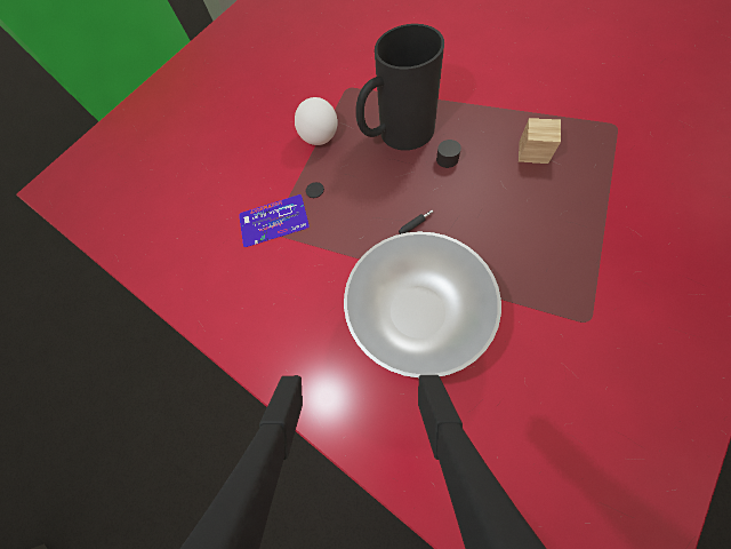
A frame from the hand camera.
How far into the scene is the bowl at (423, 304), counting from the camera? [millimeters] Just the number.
340
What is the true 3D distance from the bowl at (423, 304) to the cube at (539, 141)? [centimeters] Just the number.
22.8
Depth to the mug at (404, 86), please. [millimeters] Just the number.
350
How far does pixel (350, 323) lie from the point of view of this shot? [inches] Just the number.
11.7
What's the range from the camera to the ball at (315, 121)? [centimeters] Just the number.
40.5
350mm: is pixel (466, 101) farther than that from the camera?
yes
